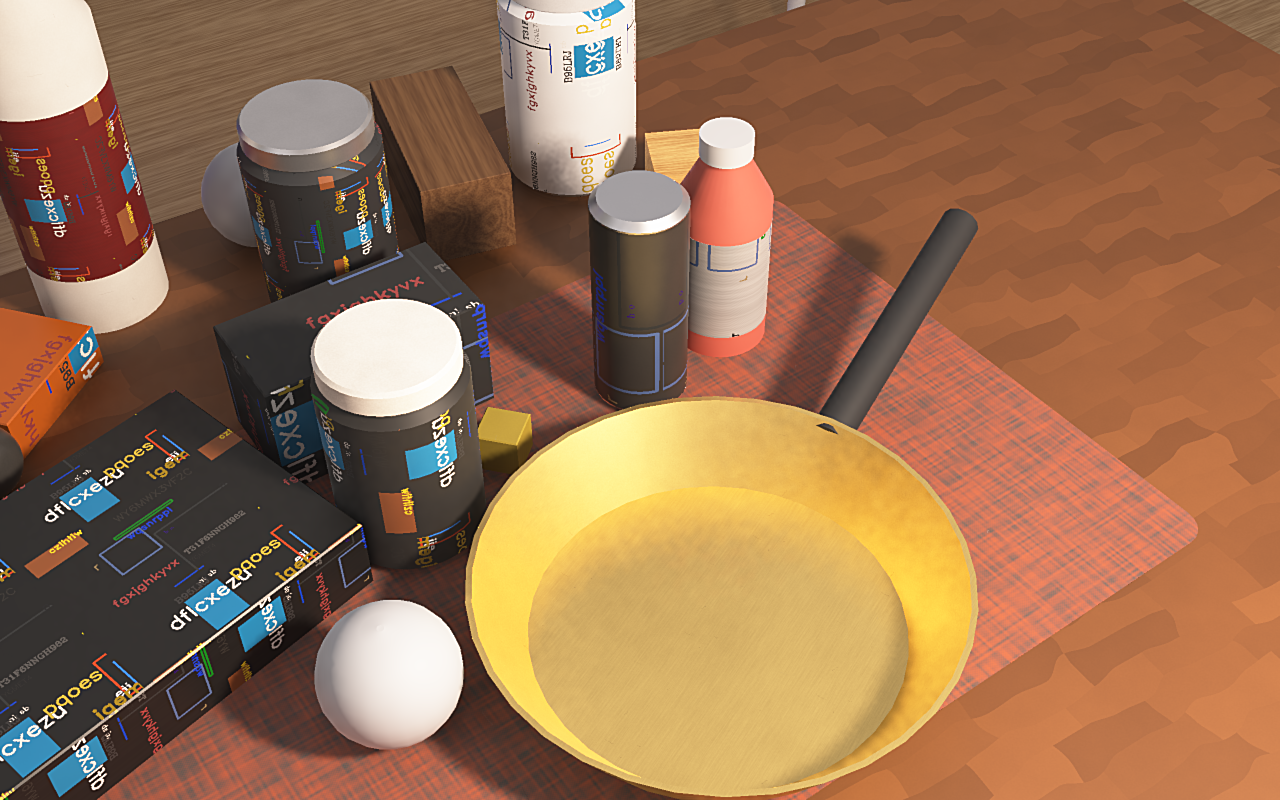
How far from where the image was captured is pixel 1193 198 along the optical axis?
3.249ft

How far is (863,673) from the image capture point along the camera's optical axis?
711 mm

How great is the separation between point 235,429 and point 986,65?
0.616 m

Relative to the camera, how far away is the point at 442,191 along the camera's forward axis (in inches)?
35.85

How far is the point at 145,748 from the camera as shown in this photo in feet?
2.225

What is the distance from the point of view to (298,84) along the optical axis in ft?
2.807

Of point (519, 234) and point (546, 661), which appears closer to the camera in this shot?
point (546, 661)

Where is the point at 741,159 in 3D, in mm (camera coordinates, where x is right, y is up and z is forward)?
(54, 129, 800)

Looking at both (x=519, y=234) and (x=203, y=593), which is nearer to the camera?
(x=203, y=593)

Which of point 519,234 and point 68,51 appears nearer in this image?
point 68,51

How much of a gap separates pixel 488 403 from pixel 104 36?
2424 mm

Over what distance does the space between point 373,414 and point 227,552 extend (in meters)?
0.105

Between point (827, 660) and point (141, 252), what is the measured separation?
471 mm

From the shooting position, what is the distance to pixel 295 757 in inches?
26.94

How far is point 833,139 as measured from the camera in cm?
104.2

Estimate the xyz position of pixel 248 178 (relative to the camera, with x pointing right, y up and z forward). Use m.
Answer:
(-0.218, 0.123, 0.831)

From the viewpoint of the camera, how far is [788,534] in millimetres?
774
